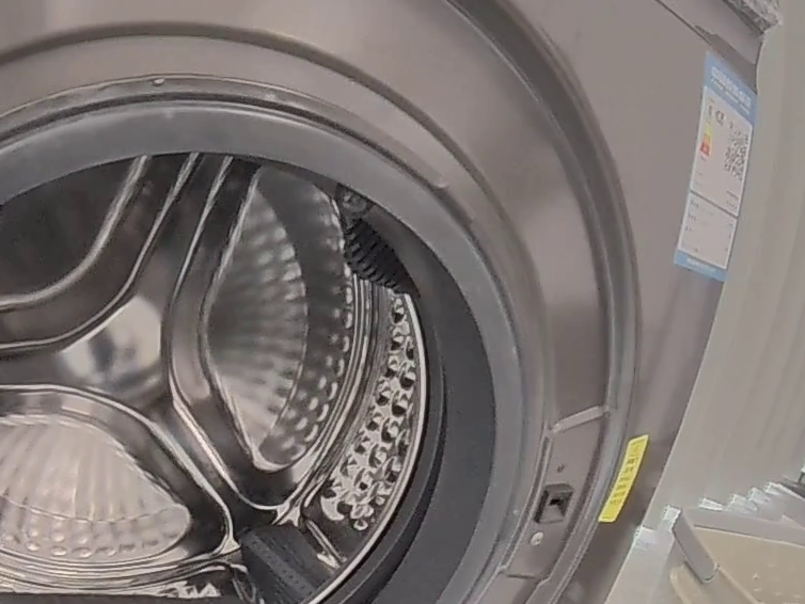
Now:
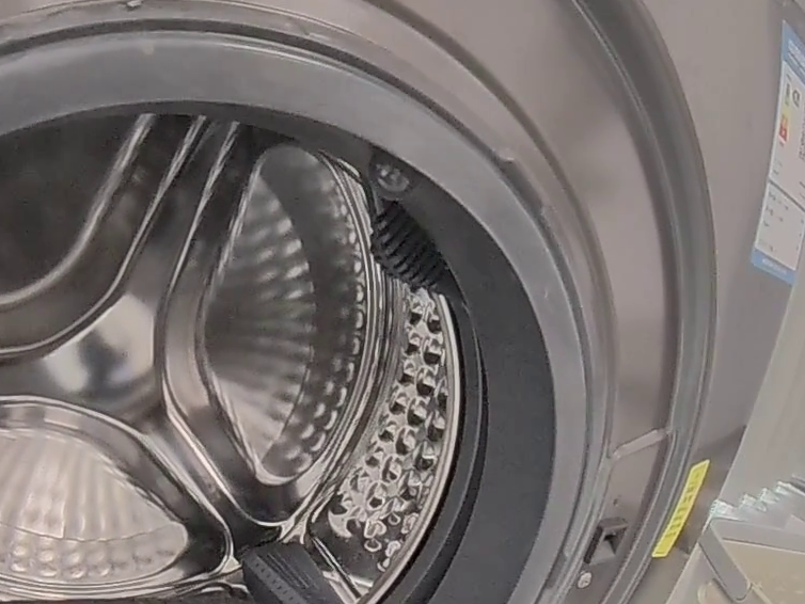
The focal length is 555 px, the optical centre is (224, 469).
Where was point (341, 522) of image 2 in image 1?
[331, 505]
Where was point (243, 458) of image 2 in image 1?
[242, 446]
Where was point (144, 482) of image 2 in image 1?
[151, 466]
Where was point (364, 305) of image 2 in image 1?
[354, 307]
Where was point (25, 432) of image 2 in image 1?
[40, 419]
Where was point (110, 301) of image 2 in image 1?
[122, 301]
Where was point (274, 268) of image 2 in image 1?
[271, 272]
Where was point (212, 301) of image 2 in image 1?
[214, 301]
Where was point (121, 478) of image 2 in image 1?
[129, 462]
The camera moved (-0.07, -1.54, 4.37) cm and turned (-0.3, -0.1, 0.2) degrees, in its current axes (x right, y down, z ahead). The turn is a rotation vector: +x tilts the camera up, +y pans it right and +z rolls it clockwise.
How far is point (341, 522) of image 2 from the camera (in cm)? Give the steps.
Match in image 1: (331, 505)
Lens distortion: small
With the camera's turn undone = (331, 505) rotated by (0.3, 0.1, -0.2) degrees = (332, 502)
Disparity in y = 502 − 522 = -20 px
Pixels from centre = 502 − 469 = 33 px
Depth = (focal length × move down − pixels from centre × move ahead) ÷ disparity = (555 × (-1.54) − 33 × 4.37) ÷ (-20) = (-854.7 − 144.21) ÷ (-20) = -998.91 ÷ (-20) = 49.9 cm
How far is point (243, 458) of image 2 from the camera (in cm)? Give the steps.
Match in image 1: (242, 446)
Lens distortion: small
With the camera's turn undone = (242, 446) rotated by (0.3, 0.1, -0.2) degrees = (243, 443)
Disparity in y = 443 − 458 = -15 px
Pixels from centre = 443 − 469 = -26 px
Depth = (focal length × move down − pixels from centre × move ahead) ÷ disparity = (555 × (-1.54) − (-26) × 4.37) ÷ (-15) = (-854.7 − (-113.62)) ÷ (-15) = -741.08 ÷ (-15) = 49.4 cm
